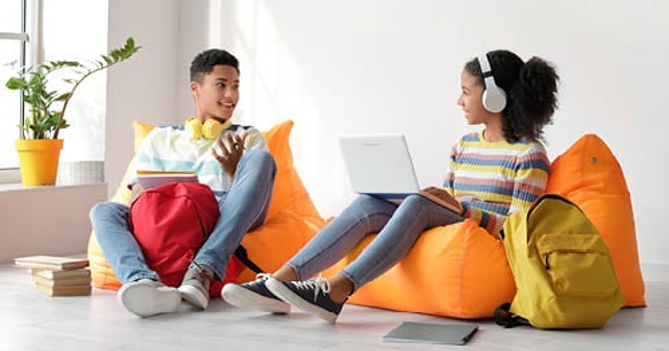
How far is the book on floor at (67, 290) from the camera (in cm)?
435.2
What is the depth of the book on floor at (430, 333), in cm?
361.1
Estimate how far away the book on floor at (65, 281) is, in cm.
435.2
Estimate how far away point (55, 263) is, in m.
4.344
